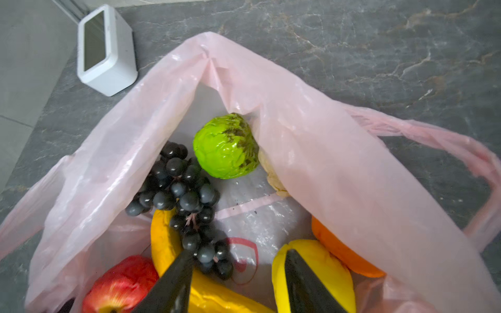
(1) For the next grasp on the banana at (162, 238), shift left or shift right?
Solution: left
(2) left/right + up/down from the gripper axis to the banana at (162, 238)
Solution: left 0.084 meters / down 0.078 meters
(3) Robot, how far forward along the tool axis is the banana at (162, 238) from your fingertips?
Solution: 0.077 meters
